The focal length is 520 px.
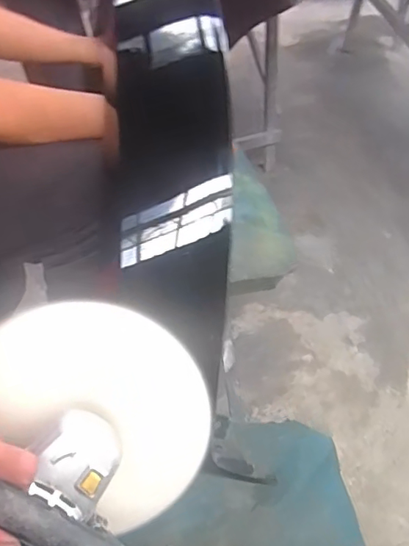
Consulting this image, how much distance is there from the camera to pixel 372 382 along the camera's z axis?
1506mm

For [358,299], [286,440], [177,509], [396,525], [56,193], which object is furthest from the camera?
[358,299]

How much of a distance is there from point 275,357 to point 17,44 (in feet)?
3.50

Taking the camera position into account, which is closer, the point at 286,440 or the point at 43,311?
the point at 43,311

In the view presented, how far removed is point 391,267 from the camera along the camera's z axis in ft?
6.04

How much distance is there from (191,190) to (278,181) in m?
1.52

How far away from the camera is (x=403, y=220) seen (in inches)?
77.83

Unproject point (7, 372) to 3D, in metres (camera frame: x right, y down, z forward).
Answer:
(-0.186, 0.097, 0.506)

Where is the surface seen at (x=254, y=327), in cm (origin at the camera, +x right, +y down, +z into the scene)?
(16.6, 18.1, 168.1)

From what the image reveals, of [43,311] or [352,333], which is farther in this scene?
[352,333]

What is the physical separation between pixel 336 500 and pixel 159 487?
367 millimetres

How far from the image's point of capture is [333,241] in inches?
77.24

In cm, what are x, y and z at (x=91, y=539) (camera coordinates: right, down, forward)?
(-8.4, 19.9, 37.5)

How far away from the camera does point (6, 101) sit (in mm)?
644

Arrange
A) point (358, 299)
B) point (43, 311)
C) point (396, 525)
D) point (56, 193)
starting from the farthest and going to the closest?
1. point (358, 299)
2. point (396, 525)
3. point (56, 193)
4. point (43, 311)

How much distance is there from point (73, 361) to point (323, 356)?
1187 mm

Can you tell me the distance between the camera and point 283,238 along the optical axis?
1.25 metres

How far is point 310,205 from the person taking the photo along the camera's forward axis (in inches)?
82.25

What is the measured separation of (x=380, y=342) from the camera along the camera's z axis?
1.62m

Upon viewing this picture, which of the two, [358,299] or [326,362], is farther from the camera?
[358,299]

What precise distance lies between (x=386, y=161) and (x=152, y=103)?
1788 millimetres

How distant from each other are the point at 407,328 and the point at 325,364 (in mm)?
320

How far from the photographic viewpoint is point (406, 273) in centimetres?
181.2
